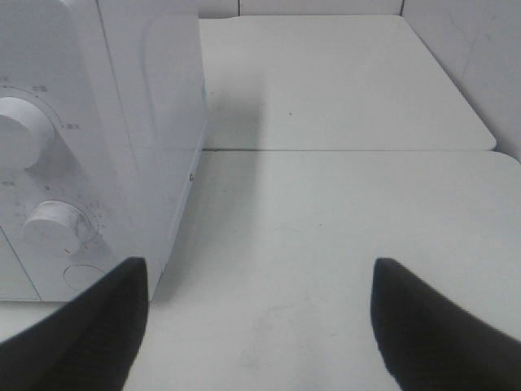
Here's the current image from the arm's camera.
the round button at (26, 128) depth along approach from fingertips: 0.11 metres
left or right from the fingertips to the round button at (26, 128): Left
